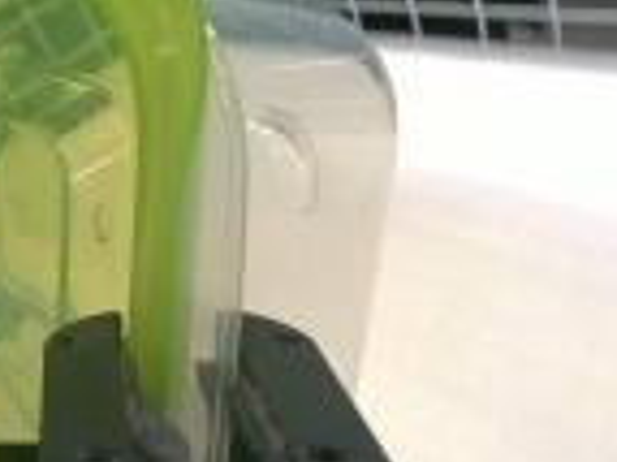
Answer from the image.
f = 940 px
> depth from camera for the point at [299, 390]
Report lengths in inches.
Roughly 3.5 inches.
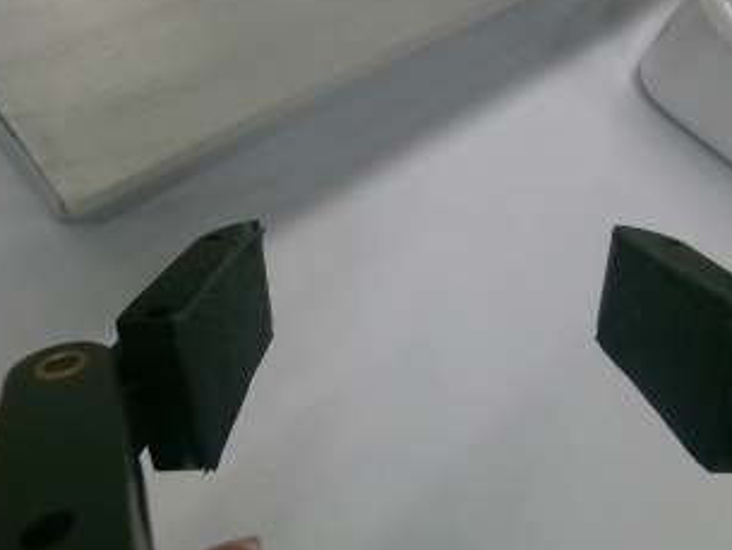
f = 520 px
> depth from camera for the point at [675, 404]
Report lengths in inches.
Roughly 3.3 inches.
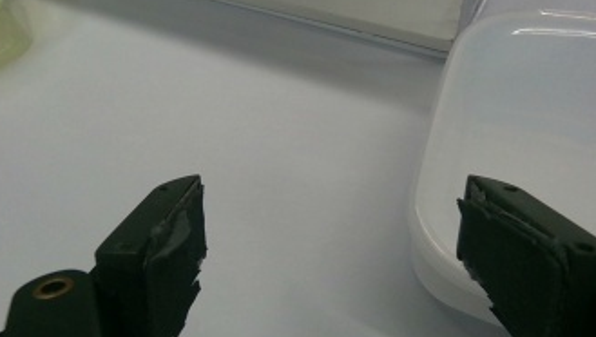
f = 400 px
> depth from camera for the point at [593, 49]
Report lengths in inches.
Roughly 6.5 inches.
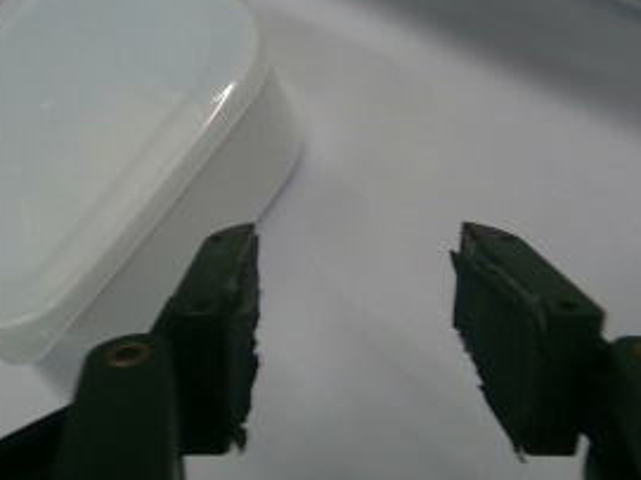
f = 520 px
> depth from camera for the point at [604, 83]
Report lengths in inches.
Roughly 7.2 inches.
